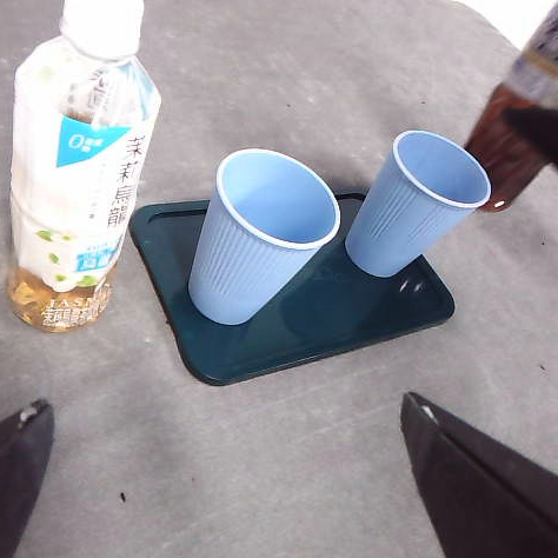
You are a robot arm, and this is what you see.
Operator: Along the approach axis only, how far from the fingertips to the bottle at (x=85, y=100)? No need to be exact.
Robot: The bottle at (x=85, y=100) is 0.13 metres ahead.
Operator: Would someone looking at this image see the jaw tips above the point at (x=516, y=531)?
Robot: Yes.
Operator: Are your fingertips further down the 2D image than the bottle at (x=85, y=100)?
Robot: Yes.
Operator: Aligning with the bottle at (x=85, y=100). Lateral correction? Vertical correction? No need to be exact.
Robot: Move 0.06 metres to the left and 0.06 metres up to align with the bottle at (x=85, y=100).
